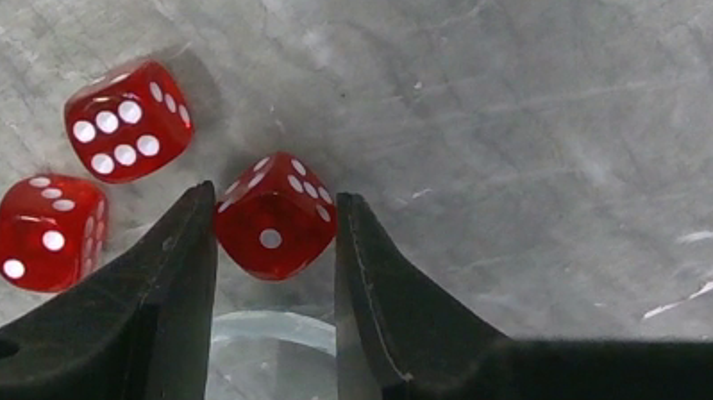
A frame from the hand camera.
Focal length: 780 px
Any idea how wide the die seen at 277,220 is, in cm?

Roughly 2.2 cm.

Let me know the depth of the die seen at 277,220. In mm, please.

Around 140 mm.

